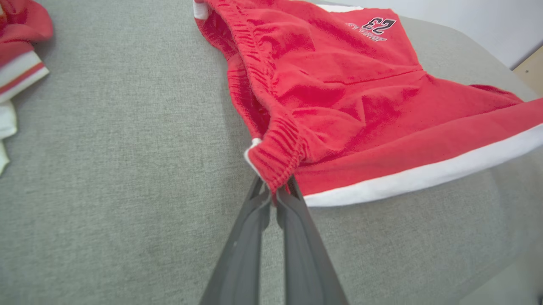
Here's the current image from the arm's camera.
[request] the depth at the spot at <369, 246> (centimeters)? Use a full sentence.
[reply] Measured from the camera, the spot at <369, 246> is 14.3 cm away.
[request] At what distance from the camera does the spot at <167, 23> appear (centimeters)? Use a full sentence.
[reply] The camera sees the spot at <167, 23> at a depth of 20.1 cm.
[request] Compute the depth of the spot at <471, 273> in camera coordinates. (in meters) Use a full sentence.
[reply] In this image, the depth of the spot at <471, 273> is roughly 0.157 m.
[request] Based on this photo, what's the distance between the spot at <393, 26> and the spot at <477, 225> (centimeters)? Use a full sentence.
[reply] The distance from the spot at <393, 26> to the spot at <477, 225> is 24.5 cm.
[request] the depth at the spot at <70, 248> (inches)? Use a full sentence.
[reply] In this image, the depth of the spot at <70, 248> is roughly 4.0 in.
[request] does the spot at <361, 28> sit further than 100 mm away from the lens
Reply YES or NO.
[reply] YES
